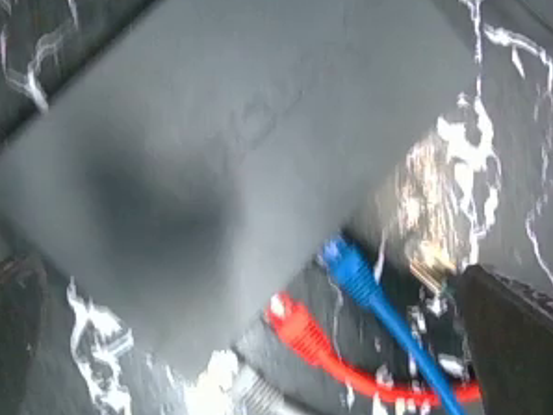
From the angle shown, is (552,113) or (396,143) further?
(552,113)

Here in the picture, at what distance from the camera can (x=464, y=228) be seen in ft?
0.994

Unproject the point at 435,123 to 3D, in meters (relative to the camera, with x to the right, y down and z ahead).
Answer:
(0.058, -0.031, 0.265)

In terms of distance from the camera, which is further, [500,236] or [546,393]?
[500,236]

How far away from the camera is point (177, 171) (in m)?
0.236

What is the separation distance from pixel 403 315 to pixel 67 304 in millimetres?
133

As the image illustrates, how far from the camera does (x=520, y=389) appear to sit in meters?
0.120

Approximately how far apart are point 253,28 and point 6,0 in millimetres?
83

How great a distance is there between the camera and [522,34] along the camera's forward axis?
30.3cm

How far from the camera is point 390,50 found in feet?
0.840

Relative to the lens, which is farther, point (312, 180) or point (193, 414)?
point (193, 414)

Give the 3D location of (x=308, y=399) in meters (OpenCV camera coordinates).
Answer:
(0.013, 0.075, 0.288)

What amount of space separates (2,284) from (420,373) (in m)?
0.215

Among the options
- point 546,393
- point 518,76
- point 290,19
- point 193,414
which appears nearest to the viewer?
point 546,393

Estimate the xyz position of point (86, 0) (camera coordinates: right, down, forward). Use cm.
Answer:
(-6.5, -7.1, 24.5)

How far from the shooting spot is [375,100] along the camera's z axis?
25.6 cm

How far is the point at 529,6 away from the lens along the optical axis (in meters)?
0.302

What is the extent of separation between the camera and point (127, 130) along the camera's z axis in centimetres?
22.9

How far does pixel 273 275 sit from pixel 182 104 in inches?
2.60

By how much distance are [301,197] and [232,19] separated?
2.53 inches

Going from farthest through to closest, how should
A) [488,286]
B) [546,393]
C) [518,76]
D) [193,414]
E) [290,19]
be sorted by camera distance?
[518,76] > [193,414] > [290,19] > [488,286] > [546,393]

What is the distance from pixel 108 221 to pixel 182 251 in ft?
0.086

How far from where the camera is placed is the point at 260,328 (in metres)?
0.277
